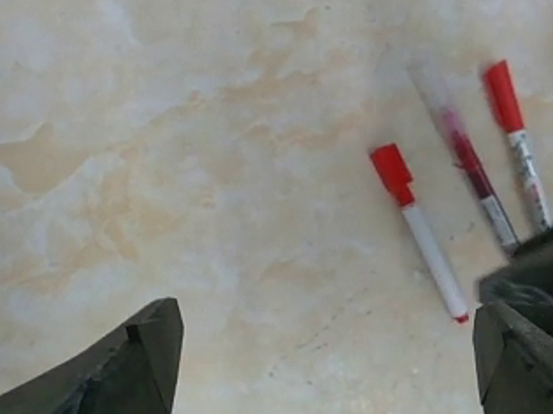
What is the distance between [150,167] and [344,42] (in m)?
0.124

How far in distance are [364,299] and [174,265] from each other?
3.97 inches

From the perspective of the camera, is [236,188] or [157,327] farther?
[236,188]

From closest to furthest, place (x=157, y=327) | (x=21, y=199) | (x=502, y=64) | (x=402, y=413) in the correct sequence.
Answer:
(x=157, y=327) < (x=21, y=199) < (x=402, y=413) < (x=502, y=64)

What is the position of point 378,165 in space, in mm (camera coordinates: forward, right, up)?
(363, 54, 22)

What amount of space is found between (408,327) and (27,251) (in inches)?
7.68

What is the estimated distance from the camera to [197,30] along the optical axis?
347 mm

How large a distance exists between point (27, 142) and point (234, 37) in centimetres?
11.2

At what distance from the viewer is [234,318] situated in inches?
13.34

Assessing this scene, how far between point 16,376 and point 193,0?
0.196 meters

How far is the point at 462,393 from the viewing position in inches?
14.64

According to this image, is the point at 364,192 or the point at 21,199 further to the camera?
the point at 364,192

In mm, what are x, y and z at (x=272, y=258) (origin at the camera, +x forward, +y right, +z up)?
(347, -1, -26)

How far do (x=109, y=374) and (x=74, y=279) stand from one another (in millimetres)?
226

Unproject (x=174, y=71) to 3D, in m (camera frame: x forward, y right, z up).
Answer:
(0.342, -0.049, 0.066)

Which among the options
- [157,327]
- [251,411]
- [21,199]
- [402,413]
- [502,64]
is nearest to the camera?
[157,327]

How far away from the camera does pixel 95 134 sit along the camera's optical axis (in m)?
0.328

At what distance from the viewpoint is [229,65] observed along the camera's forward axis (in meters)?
0.350

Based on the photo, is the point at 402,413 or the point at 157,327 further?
the point at 402,413

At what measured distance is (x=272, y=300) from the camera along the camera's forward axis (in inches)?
13.59

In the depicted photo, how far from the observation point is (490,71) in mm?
388

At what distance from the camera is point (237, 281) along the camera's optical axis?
1.118 feet

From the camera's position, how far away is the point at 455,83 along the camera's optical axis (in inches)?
15.29
